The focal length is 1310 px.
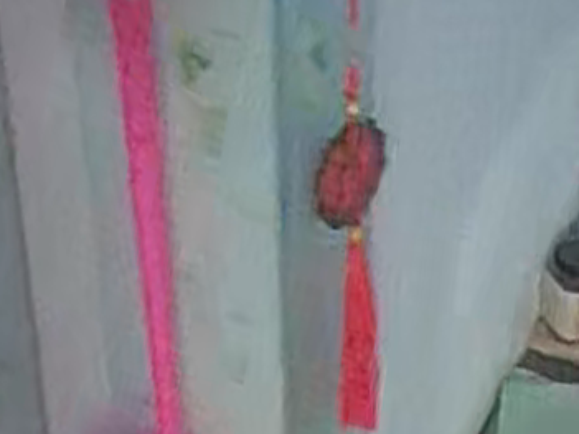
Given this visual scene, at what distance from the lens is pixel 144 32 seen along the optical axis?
631mm

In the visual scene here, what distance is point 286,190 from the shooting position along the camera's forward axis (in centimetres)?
68.6

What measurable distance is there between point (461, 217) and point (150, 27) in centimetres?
76.8

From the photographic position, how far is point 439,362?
141.8cm

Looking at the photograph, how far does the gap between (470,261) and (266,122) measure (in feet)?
2.47

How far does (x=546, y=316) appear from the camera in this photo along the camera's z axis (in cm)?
132.5

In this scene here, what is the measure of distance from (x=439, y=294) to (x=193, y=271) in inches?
28.39

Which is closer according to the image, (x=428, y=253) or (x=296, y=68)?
(x=296, y=68)

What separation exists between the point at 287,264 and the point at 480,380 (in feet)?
2.33

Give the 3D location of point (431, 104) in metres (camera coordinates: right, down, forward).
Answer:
(0.139, -0.110, 1.277)

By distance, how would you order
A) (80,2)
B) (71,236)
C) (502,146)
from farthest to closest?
(502,146) > (71,236) > (80,2)

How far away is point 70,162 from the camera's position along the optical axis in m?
0.72

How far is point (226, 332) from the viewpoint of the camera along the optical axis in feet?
2.41

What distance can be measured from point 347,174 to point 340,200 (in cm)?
1.8

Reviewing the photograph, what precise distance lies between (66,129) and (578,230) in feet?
2.44

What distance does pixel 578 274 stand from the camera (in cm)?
129.4

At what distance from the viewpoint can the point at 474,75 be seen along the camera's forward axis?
4.025 ft

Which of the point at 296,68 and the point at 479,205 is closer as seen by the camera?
the point at 296,68

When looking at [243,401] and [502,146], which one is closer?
[243,401]

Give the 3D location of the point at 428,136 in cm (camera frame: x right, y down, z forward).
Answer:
(13.8, -8.0, 129.4)

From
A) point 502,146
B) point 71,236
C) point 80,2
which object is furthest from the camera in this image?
point 502,146

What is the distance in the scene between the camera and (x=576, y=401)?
1.17 meters

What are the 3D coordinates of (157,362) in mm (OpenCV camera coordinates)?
(-76, 83, 761)
